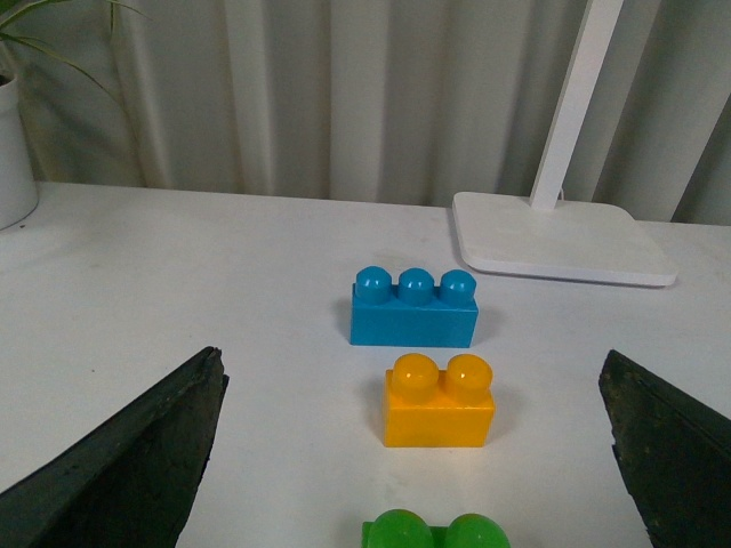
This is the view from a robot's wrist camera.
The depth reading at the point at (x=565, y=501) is 26.0 centimeters.
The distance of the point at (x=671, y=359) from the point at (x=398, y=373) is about 25.5 centimeters.
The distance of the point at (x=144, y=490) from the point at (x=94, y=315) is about 36.0 centimeters.
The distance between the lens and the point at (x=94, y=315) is 37.7 centimeters.
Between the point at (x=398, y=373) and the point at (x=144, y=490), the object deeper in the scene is the point at (x=398, y=373).
